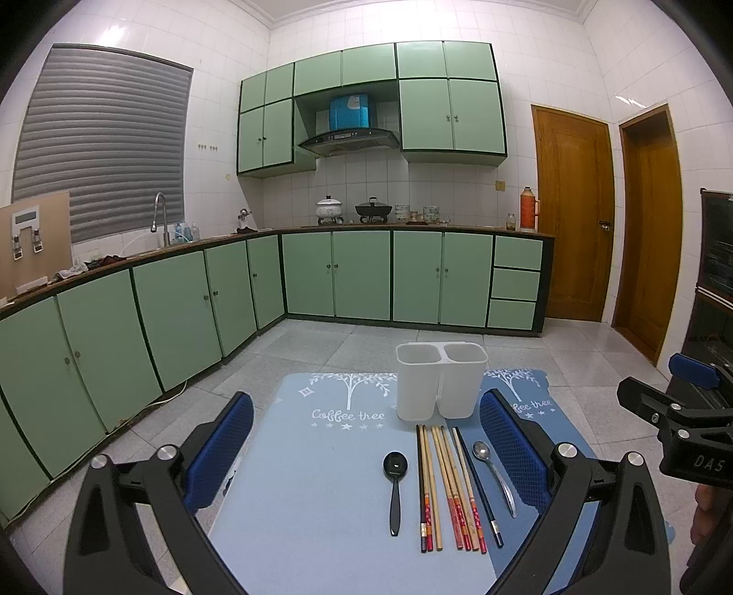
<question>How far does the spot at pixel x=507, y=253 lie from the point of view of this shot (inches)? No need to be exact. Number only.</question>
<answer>70</answer>
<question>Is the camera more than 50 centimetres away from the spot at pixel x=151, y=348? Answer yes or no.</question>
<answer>yes</answer>
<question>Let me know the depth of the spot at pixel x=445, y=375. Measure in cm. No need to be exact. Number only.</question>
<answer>43</answer>
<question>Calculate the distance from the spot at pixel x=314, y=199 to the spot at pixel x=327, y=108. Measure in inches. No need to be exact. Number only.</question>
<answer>38</answer>
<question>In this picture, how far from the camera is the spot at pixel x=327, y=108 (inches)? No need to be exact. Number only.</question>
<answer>86</answer>
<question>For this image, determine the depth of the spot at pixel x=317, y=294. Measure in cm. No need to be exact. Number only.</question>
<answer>230</answer>
